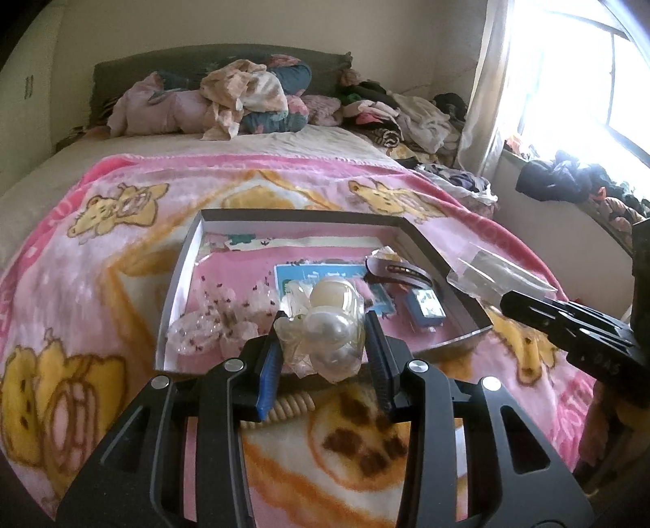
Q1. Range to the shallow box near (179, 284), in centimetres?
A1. About 20.5 centimetres from the camera.

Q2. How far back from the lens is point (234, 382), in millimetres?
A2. 70 millimetres from the camera.

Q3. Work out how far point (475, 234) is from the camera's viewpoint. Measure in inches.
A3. Roughly 18.4 inches.

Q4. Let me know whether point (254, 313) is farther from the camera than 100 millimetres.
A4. Yes.

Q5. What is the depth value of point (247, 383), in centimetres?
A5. Roughly 7.3 centimetres.

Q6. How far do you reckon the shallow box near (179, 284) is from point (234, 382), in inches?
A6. Roughly 6.8 inches.

